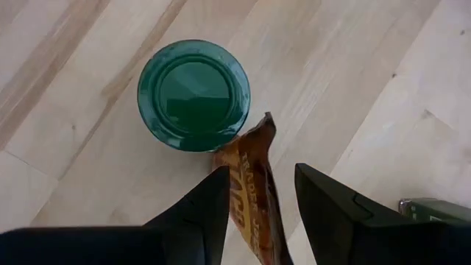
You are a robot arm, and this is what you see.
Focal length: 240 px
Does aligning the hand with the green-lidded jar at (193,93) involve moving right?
nope
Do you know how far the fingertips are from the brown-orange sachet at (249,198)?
around 0.013 metres
